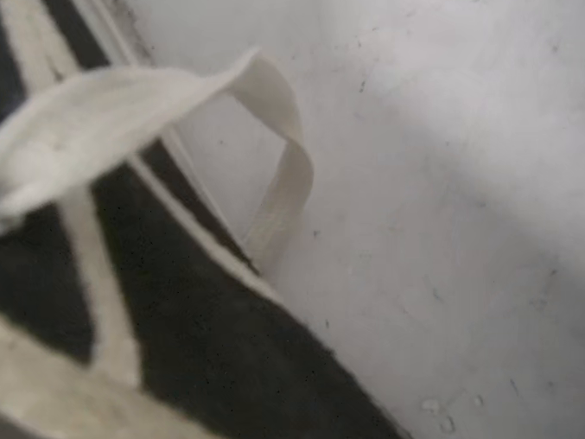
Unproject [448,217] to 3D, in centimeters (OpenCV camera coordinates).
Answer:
(3.4, 0.0, 12.9)

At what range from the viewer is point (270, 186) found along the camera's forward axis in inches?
5.36

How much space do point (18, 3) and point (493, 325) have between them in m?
0.105

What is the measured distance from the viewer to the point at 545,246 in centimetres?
12.5

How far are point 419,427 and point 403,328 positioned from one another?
0.020m

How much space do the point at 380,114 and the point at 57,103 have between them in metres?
0.082

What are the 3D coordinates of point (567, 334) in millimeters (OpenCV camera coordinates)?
(57, 23, 123)

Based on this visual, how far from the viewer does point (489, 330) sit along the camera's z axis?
12.6 cm

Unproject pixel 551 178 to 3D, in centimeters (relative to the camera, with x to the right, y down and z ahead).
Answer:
(5.5, -0.8, 12.6)

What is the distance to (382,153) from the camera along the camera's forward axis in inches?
5.23

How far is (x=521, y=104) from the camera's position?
129mm

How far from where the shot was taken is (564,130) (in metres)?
0.127

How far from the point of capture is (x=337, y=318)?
0.431ft

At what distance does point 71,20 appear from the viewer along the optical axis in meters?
0.090

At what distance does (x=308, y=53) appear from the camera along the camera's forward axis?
13.8 centimetres
